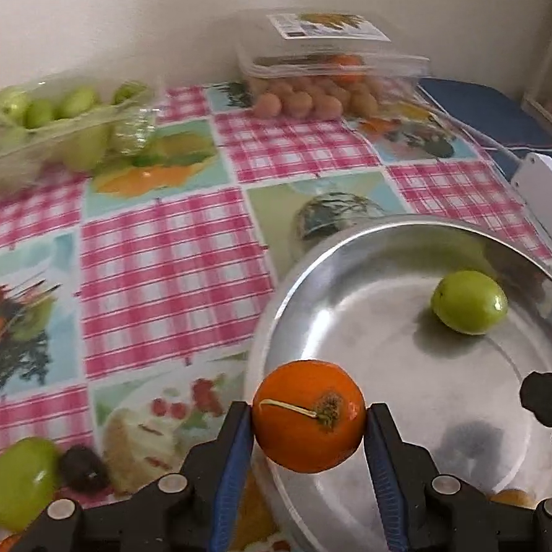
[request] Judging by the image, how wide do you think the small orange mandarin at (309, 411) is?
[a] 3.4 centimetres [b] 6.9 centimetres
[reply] a
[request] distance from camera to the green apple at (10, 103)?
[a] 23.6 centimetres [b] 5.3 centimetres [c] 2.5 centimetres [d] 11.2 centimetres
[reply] a
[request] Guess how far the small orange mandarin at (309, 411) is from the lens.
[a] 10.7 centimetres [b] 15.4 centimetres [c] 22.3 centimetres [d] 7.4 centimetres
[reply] a
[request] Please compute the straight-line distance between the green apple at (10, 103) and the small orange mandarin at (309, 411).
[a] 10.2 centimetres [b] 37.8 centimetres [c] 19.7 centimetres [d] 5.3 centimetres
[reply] b
